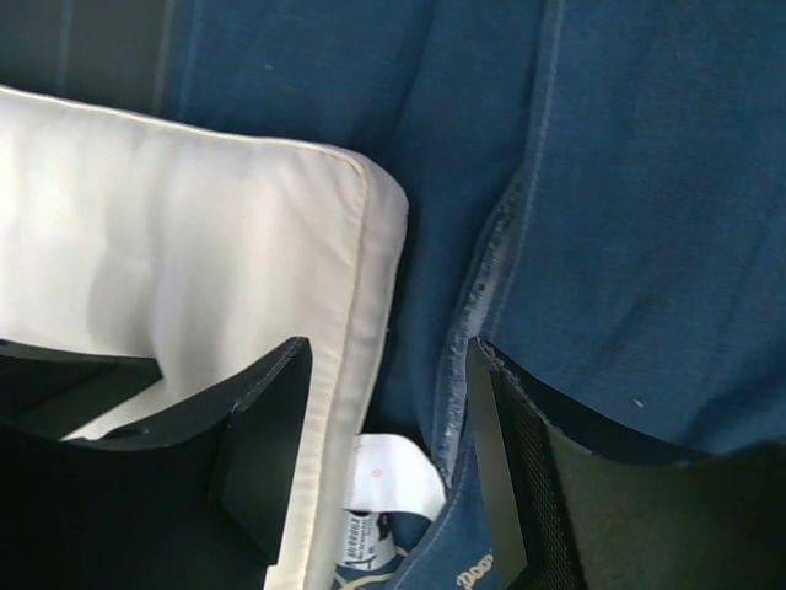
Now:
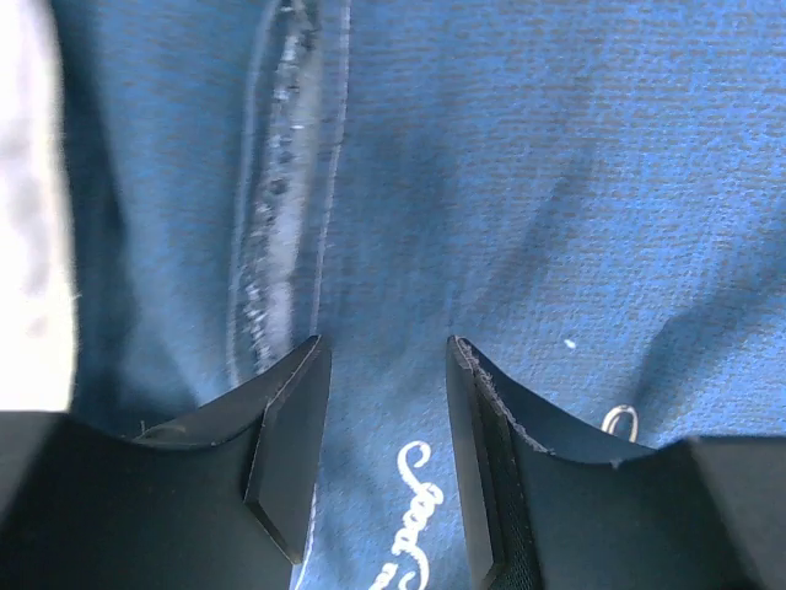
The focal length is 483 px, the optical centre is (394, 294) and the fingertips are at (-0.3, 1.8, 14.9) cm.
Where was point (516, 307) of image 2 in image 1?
[604, 373]
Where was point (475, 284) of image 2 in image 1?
[581, 355]
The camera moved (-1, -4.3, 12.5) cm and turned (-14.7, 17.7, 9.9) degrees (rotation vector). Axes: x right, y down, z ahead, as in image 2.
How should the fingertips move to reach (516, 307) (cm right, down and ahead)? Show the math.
Same point in image 1: (604, 373)
Lens distortion: small
Corrected for the turn = (604, 373) rotated by (14.7, -17.7, -9.9) degrees = (442, 225)
Shift in y = 225 - 307 = -82 px
Pixels from centre = 225 - 294 = -69 px
Depth = (focal length · move down - pixels from centre · move ahead) / shift = (483 · (-4.3) - (-69) · 12.5) / (-82) = (-2076.9 - (-862.5)) / (-82) = -1214.4 / (-82) = 14.8 cm
Right of the camera = (x - centre x) · depth / focal length = (516 - 394) · 14.8 / 483 = 3.7 cm
Down from the camera = (y - centre y) · depth / focal length = (307 - 294) · 14.8 / 483 = 0.4 cm
Offset = (right, down, depth) - fingertips = (3.7, 0.4, 14.8) - (-0.3, 1.8, 14.9) = (4.0, -1.4, -0.1) cm
Between the fingers? maybe
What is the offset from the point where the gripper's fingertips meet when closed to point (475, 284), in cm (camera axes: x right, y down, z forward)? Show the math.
Same point in image 1: (581, 355)
Lens distortion: small
Corrected for the turn = (581, 355) rotated by (14.7, -17.7, -9.9) degrees = (421, 211)
Shift in y = 211 - 284 = -73 px
Pixels from centre = 211 - 294 = -83 px
Depth = (focal length · move down - pixels from centre · move ahead) / shift = (483 · (-4.3) - (-83) · 12.5) / (-73) = (-2076.9 - (-1037.5)) / (-73) = -1039.4 / (-73) = 14.2 cm
Right of the camera = (x - centre x) · depth / focal length = (475 - 394) · 14.2 / 483 = 2.4 cm
Down from the camera = (y - centre y) · depth / focal length = (284 - 294) · 14.2 / 483 = -0.3 cm
Offset = (right, down, depth) - fingertips = (2.4, -0.3, 14.2) - (-0.3, 1.8, 14.9) = (2.7, -2.1, -0.7) cm
Between the fingers? no
